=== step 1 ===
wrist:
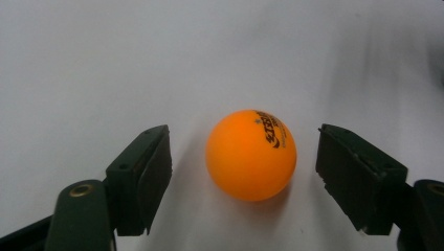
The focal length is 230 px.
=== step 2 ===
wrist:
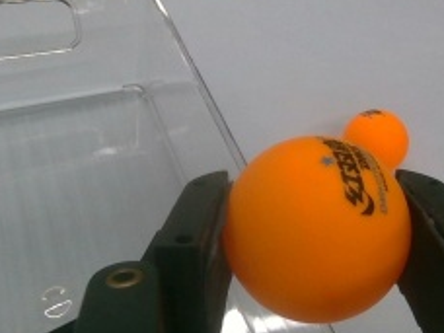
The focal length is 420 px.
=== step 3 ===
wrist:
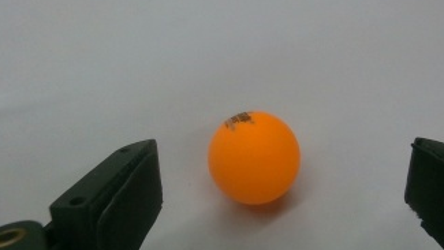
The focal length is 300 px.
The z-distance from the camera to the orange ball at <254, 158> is 5 inches.
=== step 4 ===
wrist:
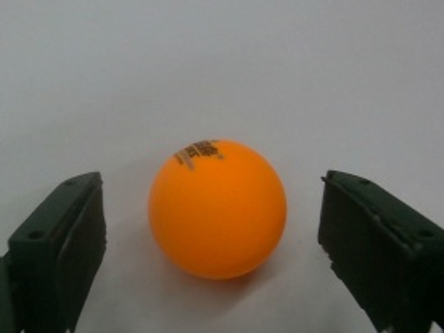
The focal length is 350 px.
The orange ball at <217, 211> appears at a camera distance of 3 inches.
